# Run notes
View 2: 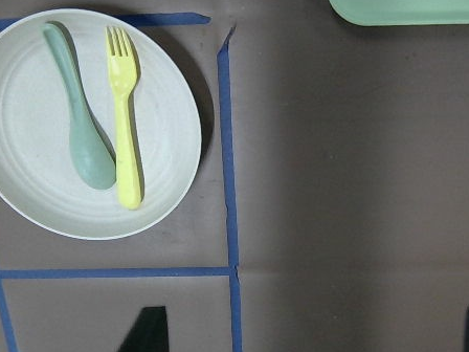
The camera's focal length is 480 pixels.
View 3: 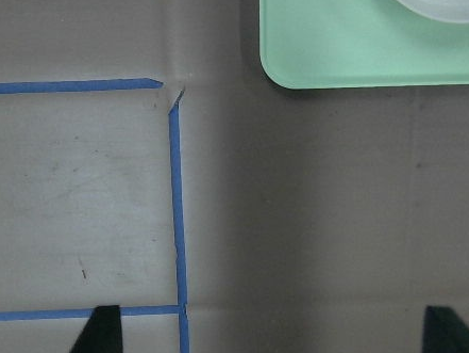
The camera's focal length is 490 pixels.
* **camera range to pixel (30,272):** 50.8 cm
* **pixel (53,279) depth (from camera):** 51.1 cm
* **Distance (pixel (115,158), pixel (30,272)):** 15.1 cm
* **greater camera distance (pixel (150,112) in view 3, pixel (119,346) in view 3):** pixel (150,112) in view 3
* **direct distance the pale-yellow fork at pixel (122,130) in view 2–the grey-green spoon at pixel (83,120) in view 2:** 3.5 cm
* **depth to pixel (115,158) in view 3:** 48.6 cm
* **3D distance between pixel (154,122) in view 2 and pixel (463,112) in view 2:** 26.7 cm
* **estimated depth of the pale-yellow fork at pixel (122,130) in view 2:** 42.3 cm
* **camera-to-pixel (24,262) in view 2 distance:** 49.1 cm
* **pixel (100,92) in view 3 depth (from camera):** 47.1 cm
